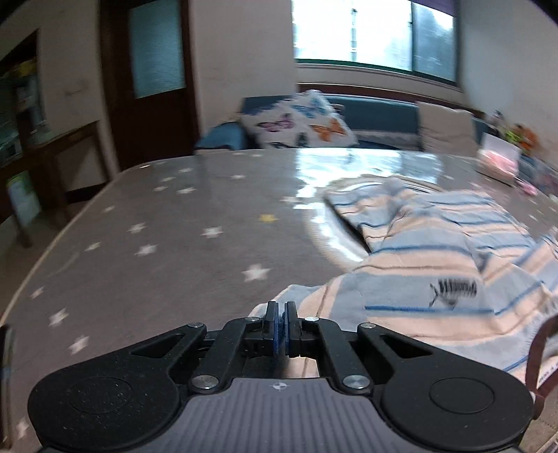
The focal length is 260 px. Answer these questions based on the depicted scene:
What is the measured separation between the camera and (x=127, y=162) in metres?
2.068

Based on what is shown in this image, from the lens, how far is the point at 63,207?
1.372m

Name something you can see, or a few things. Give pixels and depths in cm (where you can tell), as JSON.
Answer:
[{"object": "grey star-patterned table", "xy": [157, 244], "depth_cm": 31.1}, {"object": "striped garment", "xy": [435, 244]}]

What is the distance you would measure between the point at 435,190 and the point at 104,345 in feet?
1.839

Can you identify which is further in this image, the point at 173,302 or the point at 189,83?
the point at 189,83

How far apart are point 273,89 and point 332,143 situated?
0.739 meters

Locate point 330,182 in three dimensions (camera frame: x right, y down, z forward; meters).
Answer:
(0.088, -0.112, 0.448)

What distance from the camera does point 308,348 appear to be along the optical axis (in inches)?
3.83

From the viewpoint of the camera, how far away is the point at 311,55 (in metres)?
2.139

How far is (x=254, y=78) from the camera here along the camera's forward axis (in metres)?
1.703

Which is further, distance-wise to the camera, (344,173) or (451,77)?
(451,77)

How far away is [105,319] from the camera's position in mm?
212

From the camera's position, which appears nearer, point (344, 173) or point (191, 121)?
point (344, 173)

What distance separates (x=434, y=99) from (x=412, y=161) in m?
2.412

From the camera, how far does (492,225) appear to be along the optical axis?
1.046 ft

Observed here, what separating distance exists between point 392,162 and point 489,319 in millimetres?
474

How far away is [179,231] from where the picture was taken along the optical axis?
33.3cm

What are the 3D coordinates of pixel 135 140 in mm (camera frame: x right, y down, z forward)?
(-1387, -985, 2028)
